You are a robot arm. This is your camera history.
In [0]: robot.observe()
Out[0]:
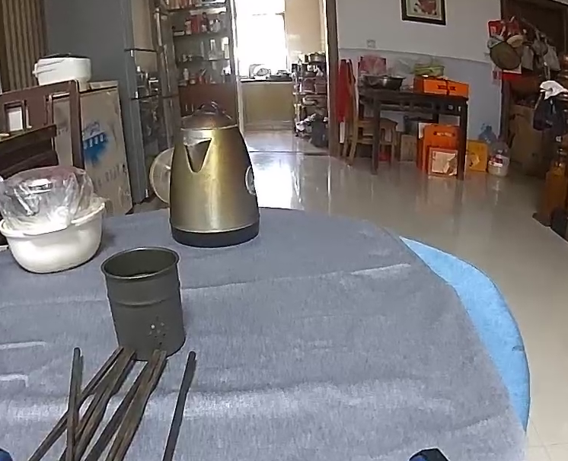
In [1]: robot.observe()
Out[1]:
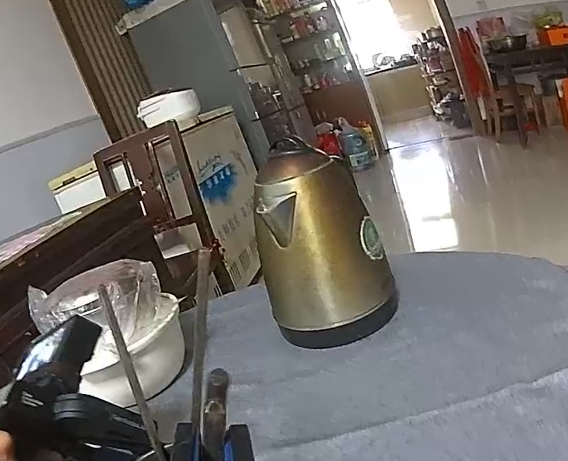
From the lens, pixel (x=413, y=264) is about 68 cm away.
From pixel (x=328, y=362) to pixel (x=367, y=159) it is 384 cm.
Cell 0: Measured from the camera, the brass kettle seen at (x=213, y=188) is 76 cm away.
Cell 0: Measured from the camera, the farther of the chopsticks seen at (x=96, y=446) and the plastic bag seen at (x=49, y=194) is the plastic bag.
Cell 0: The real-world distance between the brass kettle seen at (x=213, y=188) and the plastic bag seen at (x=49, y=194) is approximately 26 cm.
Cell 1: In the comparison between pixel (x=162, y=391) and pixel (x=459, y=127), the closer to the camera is pixel (x=162, y=391).
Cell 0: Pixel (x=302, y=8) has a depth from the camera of 464 cm.
